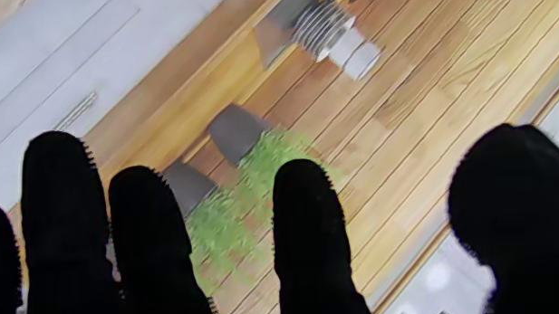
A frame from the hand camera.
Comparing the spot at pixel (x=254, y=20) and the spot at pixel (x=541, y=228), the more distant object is the spot at pixel (x=254, y=20).
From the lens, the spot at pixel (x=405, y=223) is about 21.6 in away.
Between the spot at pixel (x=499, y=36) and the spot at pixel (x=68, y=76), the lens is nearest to the spot at pixel (x=68, y=76).
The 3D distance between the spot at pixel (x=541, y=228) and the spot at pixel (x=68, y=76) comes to 18.6 in.
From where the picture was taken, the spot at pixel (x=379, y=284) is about 20.7 in away.
